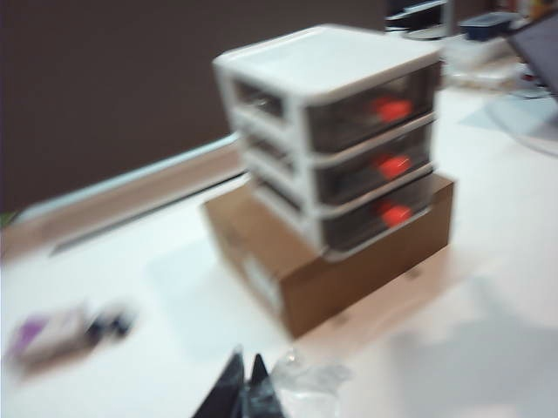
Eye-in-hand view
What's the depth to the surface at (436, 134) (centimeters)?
70.9 centimeters
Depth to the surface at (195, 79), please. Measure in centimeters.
69.0 centimeters
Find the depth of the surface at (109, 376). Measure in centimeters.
39.0 centimeters
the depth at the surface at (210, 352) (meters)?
0.397 meters
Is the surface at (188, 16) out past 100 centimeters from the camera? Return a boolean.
False
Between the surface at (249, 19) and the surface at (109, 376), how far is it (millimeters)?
589 millimeters
